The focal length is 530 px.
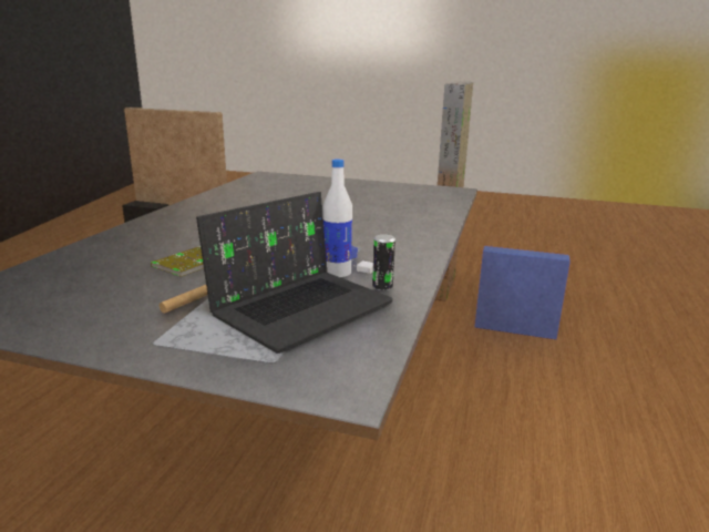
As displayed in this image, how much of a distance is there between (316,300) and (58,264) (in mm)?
767

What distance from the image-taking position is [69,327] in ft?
3.69

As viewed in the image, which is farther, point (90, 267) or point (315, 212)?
point (90, 267)

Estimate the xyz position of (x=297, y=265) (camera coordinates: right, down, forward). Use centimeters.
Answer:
(-14.2, -0.1, 132.9)

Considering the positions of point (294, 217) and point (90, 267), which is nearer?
point (294, 217)

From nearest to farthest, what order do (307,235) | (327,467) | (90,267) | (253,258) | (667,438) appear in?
(253,258), (307,235), (90,267), (327,467), (667,438)

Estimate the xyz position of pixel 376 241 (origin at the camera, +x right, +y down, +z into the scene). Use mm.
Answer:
(53, -61, 1295)

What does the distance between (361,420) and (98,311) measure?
696 millimetres

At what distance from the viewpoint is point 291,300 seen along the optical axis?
48.48 inches

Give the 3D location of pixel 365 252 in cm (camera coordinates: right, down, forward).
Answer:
(3.2, -4.2, 160.5)

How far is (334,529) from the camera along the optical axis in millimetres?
1503

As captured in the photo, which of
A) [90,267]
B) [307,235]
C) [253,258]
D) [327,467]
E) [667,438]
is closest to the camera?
[253,258]

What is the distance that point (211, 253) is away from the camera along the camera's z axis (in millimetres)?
1147

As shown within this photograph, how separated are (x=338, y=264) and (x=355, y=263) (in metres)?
0.13

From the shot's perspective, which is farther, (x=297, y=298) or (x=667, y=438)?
(x=667, y=438)

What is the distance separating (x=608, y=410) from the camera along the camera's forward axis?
2045mm

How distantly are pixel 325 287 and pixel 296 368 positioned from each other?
34.8 centimetres

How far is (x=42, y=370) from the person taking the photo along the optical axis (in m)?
2.23

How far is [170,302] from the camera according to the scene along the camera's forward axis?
118.9cm

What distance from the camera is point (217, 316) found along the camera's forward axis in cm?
115.9

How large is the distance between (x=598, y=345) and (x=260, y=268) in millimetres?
1913

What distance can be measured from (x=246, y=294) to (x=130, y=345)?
27.7cm

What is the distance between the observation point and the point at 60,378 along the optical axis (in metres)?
2.18
